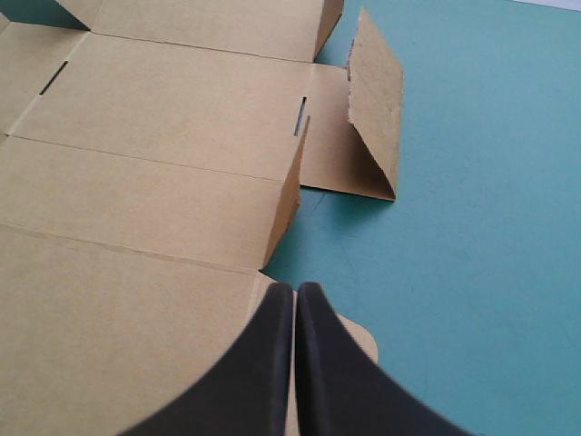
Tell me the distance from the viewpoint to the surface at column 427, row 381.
31.8 centimeters
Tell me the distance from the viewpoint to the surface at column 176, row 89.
49.0 centimeters
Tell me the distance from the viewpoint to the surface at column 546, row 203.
41.0 centimeters
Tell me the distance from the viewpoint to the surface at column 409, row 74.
51.5 centimeters
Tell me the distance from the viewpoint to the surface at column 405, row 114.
47.5 centimeters
